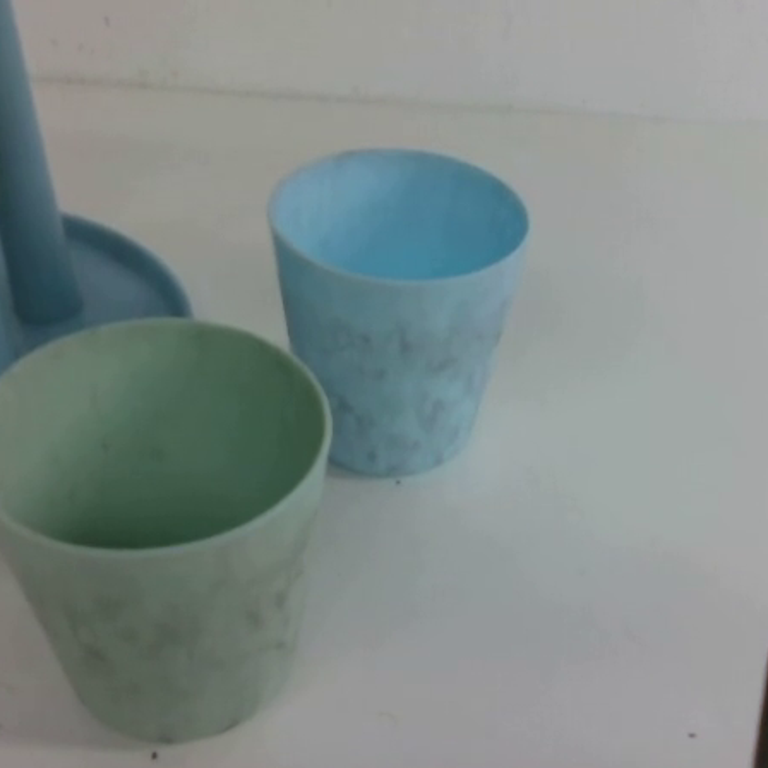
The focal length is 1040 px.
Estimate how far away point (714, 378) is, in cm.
40.4
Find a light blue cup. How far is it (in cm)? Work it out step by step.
Pixel: (398, 242)
Edge pixels: (387, 149), (437, 463)
Span in pixels = √((437 − 387)² + (463 − 149)²) = 318 px
Real span ≈ 10.3 cm
Distance from the camera = focal length × real span ÷ span in pixels = 1040 × 10.3 ÷ 318 = 33.7 cm
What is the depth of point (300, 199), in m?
0.325
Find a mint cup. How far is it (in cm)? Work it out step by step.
Pixel: (146, 456)
Edge pixels: (92, 331), (272, 691)
Span in pixels = √((272 − 92)² + (691 − 331)²) = 402 px
Real span ≈ 10.2 cm
Distance from the camera = focal length × real span ÷ span in pixels = 1040 × 10.2 ÷ 402 = 26.4 cm
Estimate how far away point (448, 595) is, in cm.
31.2
